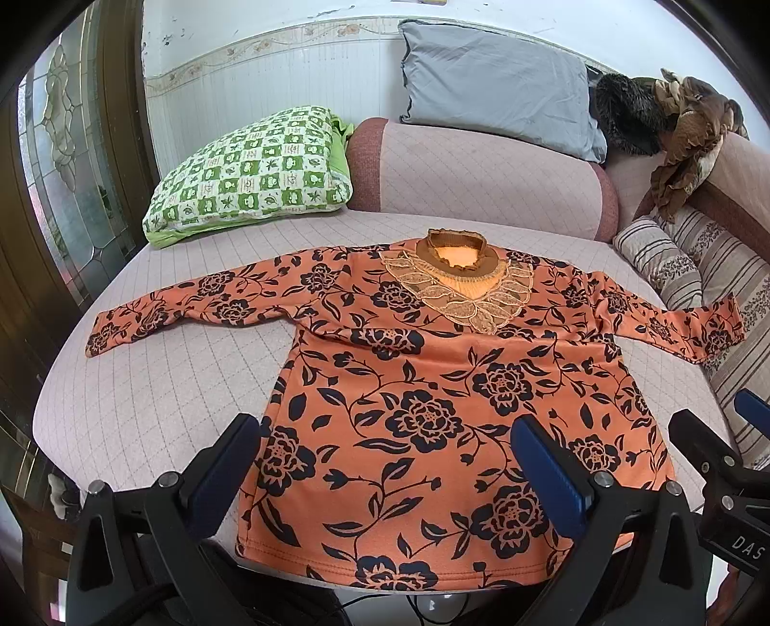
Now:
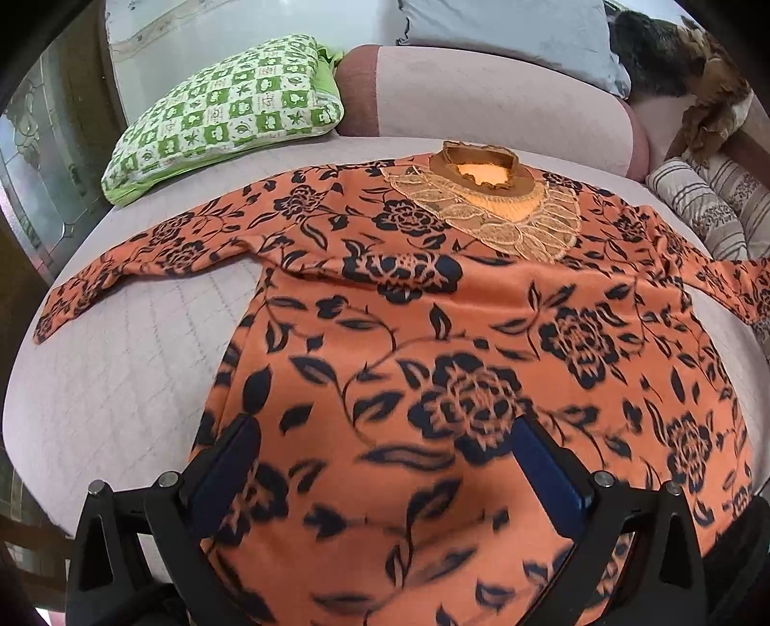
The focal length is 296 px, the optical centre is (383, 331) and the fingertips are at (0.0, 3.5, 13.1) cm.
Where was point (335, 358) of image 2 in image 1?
[344, 390]
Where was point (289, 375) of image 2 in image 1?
[317, 398]
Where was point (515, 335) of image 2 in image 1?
[456, 381]
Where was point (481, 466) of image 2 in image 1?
[425, 452]
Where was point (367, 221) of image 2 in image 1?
[367, 299]
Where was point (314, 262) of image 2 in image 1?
[332, 330]
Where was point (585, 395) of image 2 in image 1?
[500, 419]
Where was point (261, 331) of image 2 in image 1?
[299, 372]
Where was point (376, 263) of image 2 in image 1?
[371, 334]
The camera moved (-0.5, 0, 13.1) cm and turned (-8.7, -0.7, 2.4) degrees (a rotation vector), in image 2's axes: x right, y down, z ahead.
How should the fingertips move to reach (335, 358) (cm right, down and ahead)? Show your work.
Same point in image 1: (344, 390)
Lens distortion: small
Corrected for the turn = (344, 390) rotated by (8.7, 0.7, -2.4) degrees = (350, 346)
Disparity in x = 350 - 335 = 15 px
Pixels from centre = 350 - 383 = -33 px
Depth = (focal length * move right - pixels from centre * move ahead) / disparity = (296 * (-0.5) - (-33) * 13.1) / 15 = (-148 - (-432.3)) / 15 = 284.3 / 15 = 19.0 cm
Right of the camera = (x - centre x) * depth / focal length = (335 - 383) * 19.0 / 296 = -3.1 cm
Down from the camera = (y - centre y) * depth / focal length = (358 - 331) * 19.0 / 296 = 1.7 cm
From the fingertips = (right, down, depth) - fingertips = (-3.1, 1.7, 19.0) - (0.0, 3.5, 13.1) = (-3.1, -1.8, 5.9) cm
Is that point where the fingertips would close? no
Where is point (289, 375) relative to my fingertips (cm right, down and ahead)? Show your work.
Same point in image 1: (317, 398)
Lens distortion: small
Corrected for the turn = (317, 398) rotated by (8.7, 0.7, -2.4) degrees = (324, 354)
Disparity in x = 324 - 289 = 35 px
Pixels from centre = 324 - 383 = -59 px
Depth = (focal length * move right - pixels from centre * move ahead) / disparity = (296 * (-0.5) - (-59) * 13.1) / 35 = (-148 - (-772.9)) / 35 = 624.9 / 35 = 17.9 cm
Right of the camera ~ -5.9 cm
Down from the camera ~ 2.8 cm
From the fingertips = (right, down, depth) - fingertips = (-5.9, 2.8, 17.9) - (0.0, 3.5, 13.1) = (-5.9, -0.7, 4.8) cm
Is that point where the fingertips would close? no
